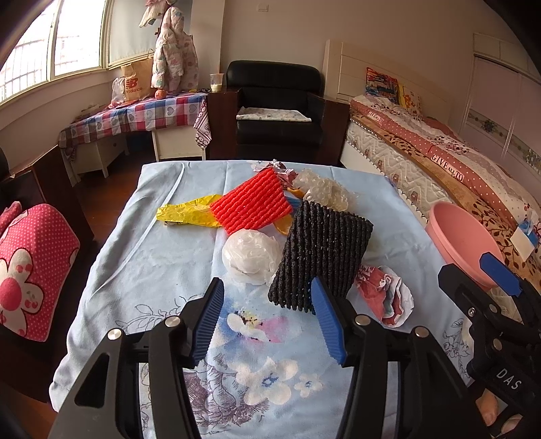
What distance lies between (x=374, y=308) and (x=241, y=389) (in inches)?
5.95

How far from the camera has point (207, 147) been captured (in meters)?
1.269

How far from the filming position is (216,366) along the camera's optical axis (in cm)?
14.7

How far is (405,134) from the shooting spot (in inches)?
31.18

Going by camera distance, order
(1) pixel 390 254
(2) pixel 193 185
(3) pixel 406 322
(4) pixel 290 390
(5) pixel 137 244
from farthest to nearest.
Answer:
1. (2) pixel 193 185
2. (1) pixel 390 254
3. (5) pixel 137 244
4. (3) pixel 406 322
5. (4) pixel 290 390

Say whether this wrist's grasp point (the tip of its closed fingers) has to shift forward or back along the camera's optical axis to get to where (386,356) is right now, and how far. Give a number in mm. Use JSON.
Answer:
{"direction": "back", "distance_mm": 77}

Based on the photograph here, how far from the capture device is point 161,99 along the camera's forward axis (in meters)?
1.055

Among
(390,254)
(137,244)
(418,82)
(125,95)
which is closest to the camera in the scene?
(137,244)

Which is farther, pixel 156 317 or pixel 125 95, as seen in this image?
pixel 125 95

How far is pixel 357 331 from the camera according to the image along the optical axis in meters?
0.071

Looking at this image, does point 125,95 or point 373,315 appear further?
point 125,95

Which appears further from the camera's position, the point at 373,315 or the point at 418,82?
the point at 418,82

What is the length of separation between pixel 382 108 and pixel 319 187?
51.20 inches

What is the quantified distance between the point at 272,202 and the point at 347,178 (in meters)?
0.224

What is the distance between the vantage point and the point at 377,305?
0.185m

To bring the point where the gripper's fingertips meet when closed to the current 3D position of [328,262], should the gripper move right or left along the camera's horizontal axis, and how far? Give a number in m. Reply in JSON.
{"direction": "right", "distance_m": 0.052}

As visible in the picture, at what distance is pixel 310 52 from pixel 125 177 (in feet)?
6.254

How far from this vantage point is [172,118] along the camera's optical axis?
1094 mm

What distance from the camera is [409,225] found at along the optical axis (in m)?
0.313

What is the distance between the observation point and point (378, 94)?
141.1cm

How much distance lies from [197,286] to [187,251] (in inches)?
2.10

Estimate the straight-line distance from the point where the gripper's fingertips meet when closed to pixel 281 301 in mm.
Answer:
59

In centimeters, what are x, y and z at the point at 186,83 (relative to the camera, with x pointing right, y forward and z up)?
(-68.2, 131.3, 120.1)

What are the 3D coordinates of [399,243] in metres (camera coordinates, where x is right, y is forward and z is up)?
(0.204, 0.280, -0.022)

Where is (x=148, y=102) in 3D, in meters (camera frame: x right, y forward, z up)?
(-0.797, 1.014, 0.839)

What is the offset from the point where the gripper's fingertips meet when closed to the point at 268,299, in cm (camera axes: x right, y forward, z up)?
(-0.1, 7.5, -3.7)

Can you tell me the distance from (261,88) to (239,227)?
5.311 ft
